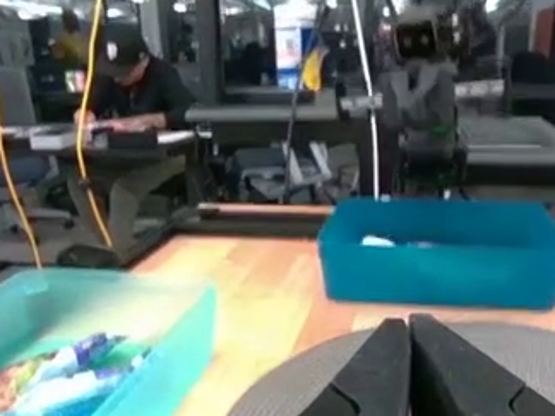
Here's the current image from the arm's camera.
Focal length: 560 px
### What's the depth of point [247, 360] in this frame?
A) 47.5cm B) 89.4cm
A) 47.5cm

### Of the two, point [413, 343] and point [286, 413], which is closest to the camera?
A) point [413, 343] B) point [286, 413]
A) point [413, 343]

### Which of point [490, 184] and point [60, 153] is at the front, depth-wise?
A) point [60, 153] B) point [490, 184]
B) point [490, 184]

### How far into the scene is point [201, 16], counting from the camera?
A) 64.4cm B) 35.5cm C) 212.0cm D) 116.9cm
D) 116.9cm

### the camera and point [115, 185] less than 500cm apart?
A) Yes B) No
A) Yes

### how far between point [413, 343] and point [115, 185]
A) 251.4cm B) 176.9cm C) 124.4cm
A) 251.4cm

